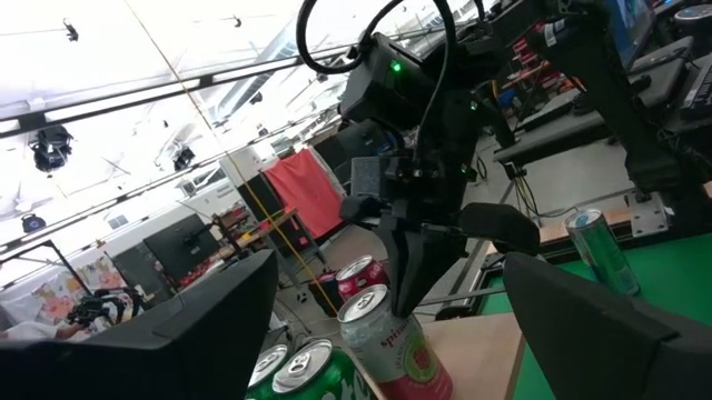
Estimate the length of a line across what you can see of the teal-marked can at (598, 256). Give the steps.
Real size ~ 4.6 cm
Edges: (587, 262), (617, 247)
Size in the image = sqrt((617 - 587)**2 + (262 - 247)**2) = 34 px
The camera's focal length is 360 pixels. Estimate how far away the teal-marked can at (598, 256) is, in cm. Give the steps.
Depth = focal length * real size / size in the image = 360 * 4.6 / 34 = 48.7 cm
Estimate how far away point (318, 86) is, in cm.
502.6
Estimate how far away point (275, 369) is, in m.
0.313
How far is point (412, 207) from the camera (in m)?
0.303
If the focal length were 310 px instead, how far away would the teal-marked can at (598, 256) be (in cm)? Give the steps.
Depth = focal length * real size / size in the image = 310 * 4.6 / 34 = 41.9 cm
